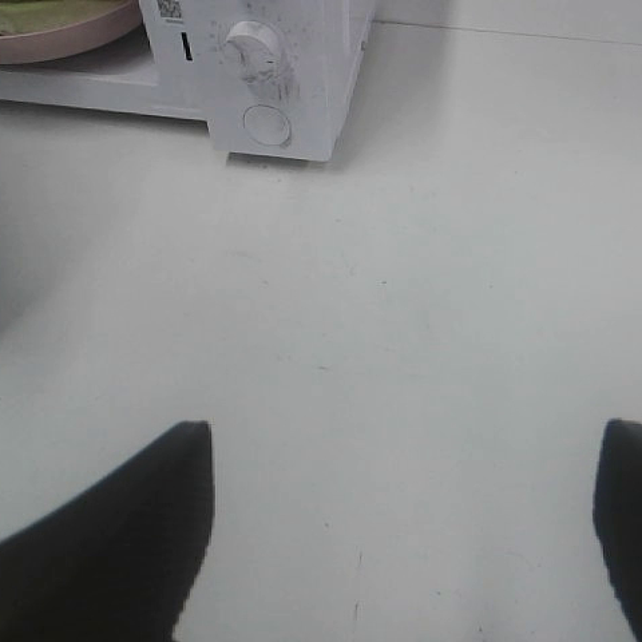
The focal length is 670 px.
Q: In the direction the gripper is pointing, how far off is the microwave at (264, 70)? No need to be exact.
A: roughly 14 inches
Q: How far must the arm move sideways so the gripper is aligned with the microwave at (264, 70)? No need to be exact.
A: left 3 inches
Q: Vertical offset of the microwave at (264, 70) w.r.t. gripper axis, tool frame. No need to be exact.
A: up 2 inches
